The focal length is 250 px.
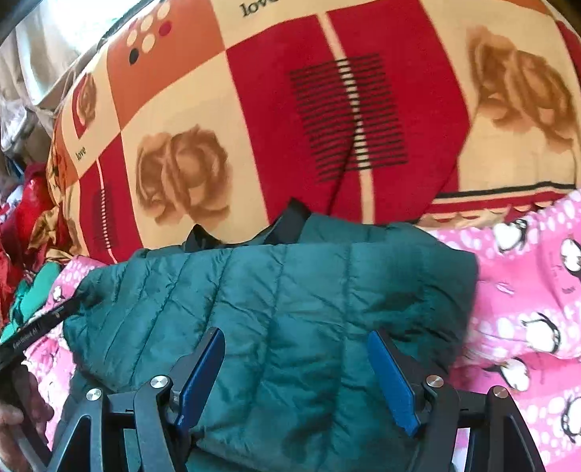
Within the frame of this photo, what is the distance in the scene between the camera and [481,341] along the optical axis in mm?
147

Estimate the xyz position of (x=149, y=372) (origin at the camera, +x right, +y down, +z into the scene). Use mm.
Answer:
(-118, 108, 156)

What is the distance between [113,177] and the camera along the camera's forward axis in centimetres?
39.7

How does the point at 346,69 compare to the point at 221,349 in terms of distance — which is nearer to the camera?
the point at 221,349

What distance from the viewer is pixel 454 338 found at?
124 mm

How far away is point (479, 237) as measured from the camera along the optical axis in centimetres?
20.5

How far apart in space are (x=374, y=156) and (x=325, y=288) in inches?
6.38

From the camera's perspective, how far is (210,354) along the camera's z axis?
0.297 feet

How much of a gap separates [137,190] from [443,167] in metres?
0.454

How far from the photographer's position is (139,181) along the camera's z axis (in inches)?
14.15

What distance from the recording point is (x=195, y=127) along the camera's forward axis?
0.300 meters

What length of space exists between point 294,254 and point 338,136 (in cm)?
14.7

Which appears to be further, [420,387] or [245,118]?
[245,118]

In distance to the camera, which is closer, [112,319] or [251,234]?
[112,319]

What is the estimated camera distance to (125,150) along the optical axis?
1.182ft

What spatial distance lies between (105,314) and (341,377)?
26.4cm

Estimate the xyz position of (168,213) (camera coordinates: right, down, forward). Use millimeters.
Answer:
(-189, -40, 351)
